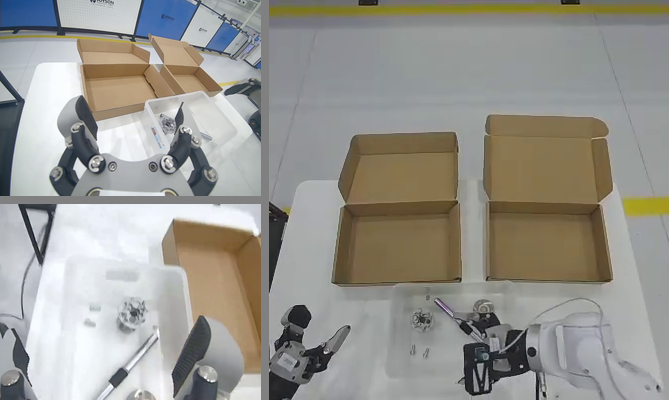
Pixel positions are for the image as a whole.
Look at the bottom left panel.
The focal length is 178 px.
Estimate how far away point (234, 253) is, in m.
0.46
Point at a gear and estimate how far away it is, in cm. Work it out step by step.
Position in the image: (132, 313)
Opposite edges: (132, 297), (132, 330)
Span in pixels = 330 - 297 = 33 px
Actual span ≈ 5.8 cm
Depth = focal length × actual span / span in pixels = 178 × 5.8 / 33 = 31.3 cm
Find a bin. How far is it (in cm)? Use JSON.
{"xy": [74, 263], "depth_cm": 30.8}
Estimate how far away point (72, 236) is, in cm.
42.6
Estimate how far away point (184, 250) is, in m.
0.44
